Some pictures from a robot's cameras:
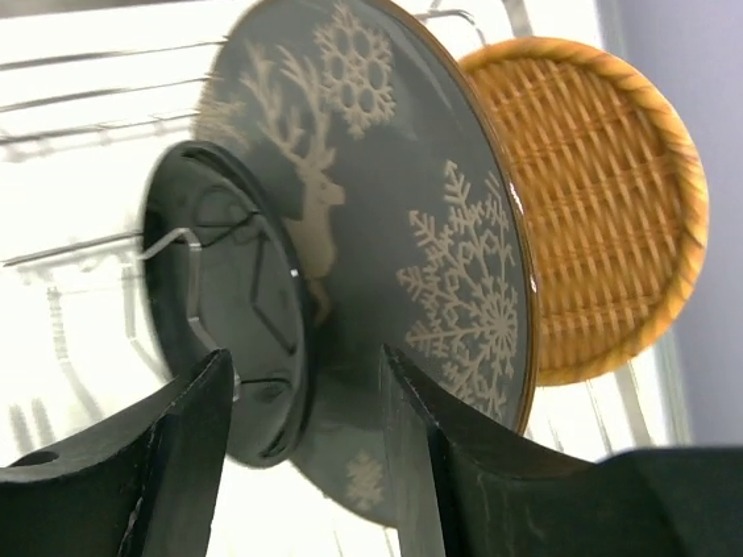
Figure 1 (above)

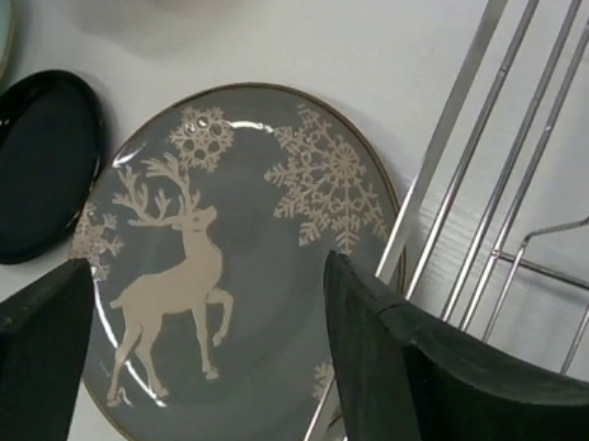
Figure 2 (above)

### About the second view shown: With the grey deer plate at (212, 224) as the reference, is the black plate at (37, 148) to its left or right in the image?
left

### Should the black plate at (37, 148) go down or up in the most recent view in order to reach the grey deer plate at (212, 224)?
down

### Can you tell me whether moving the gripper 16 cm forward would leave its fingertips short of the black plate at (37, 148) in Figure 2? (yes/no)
yes

